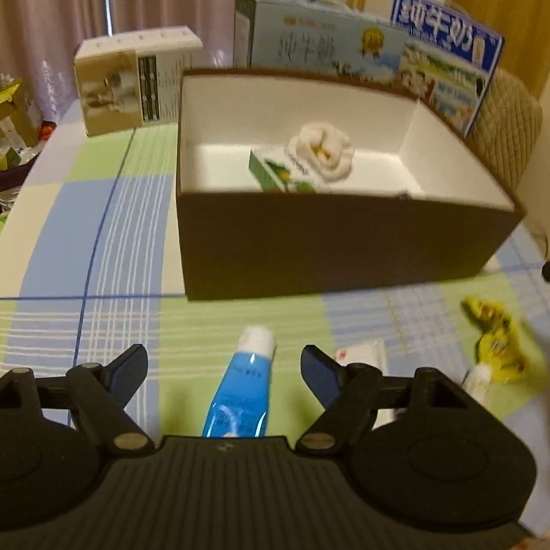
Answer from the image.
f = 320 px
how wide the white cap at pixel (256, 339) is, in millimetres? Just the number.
27
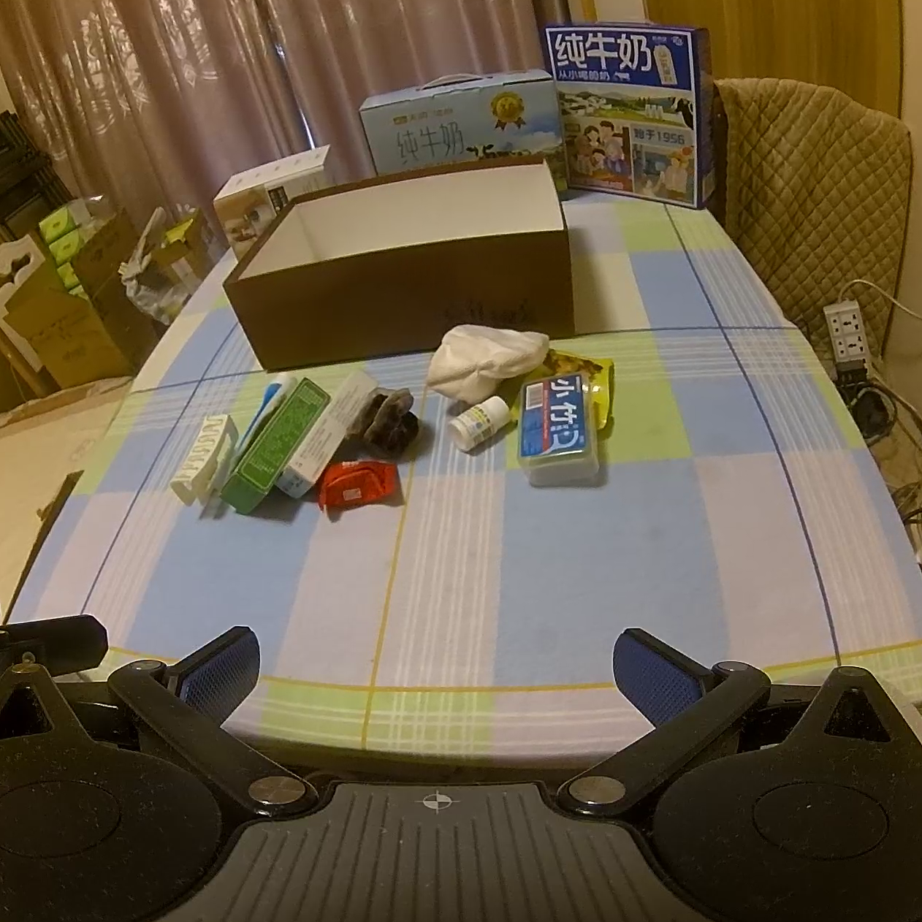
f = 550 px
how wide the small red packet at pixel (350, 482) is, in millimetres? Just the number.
34
